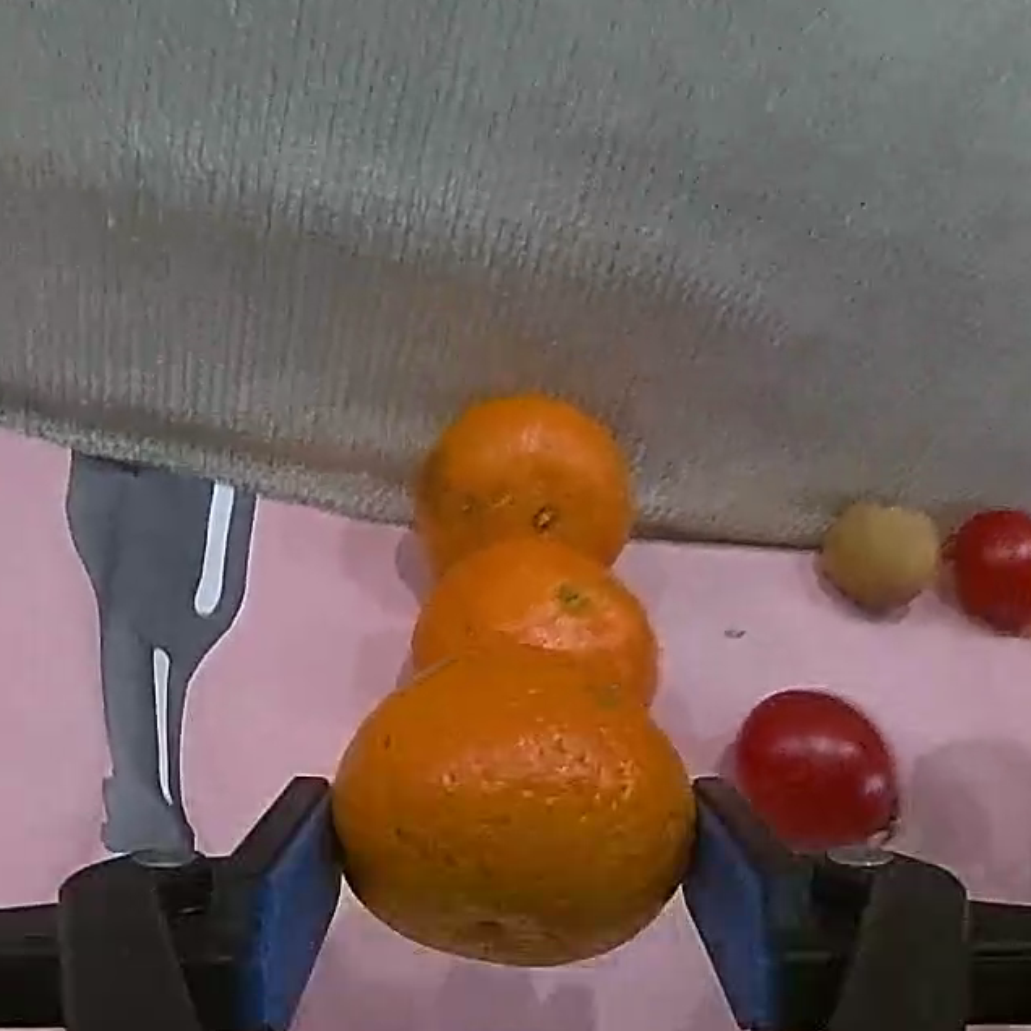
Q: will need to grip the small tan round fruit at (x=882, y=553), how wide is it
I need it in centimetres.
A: 2.9 cm.
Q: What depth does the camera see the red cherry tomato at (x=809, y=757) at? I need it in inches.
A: 8.9 in.
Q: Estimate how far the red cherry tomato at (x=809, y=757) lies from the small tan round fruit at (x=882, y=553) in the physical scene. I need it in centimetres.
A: 7.5 cm.
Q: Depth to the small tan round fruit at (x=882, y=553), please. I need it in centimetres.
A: 28.3 cm.
